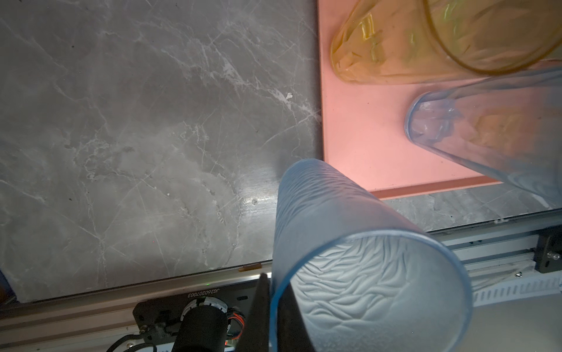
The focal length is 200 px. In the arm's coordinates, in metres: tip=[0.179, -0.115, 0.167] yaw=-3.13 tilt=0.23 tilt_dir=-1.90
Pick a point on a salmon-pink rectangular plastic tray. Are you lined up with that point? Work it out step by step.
Salmon-pink rectangular plastic tray: pixel (369, 149)
Going straight down, the gripper lands at: (265, 183)
Error right in the image ≈ 0.128 m
Error up in the image ≈ 0.038 m
Image right, in the arm's axes = (cos(yaw), sin(yaw)) = (cos(-3.13), sin(-3.13)) = (-1.000, -0.012)
Image up, in the arm's axes = (-sin(yaw), cos(yaw)) = (0.012, -1.000)
Move = error right · image right + error up · image up = 0.128 · (-1.000, -0.012) + 0.038 · (0.012, -1.000) = (-0.128, -0.040) m
New position = tip + move = (0.179, -0.115) + (-0.128, -0.040) = (0.051, -0.155) m
Length of the move = √((-0.128)² + (-0.040)²) = 0.134 m
Lined up (within 0.02 m)? 0.134 ≥ 0.02, so no
